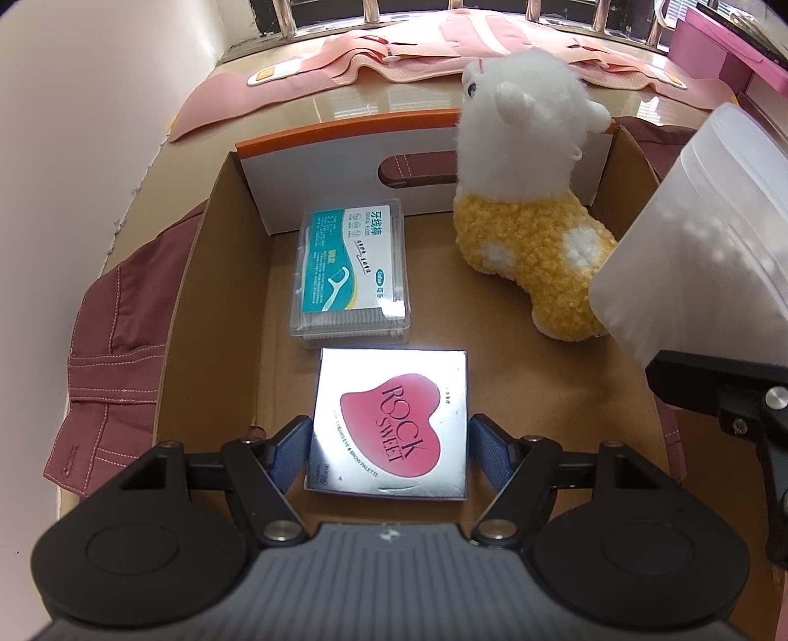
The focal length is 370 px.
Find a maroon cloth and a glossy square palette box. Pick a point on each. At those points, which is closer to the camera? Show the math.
Maroon cloth: pixel (118, 339), depth: about 19.5 cm
Glossy square palette box: pixel (389, 432), depth: about 14.5 cm
Comparison: 14.5 < 19.5
Closer: glossy square palette box
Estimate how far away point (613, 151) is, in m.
0.176
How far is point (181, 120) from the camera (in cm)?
33.9
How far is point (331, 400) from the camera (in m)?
0.151
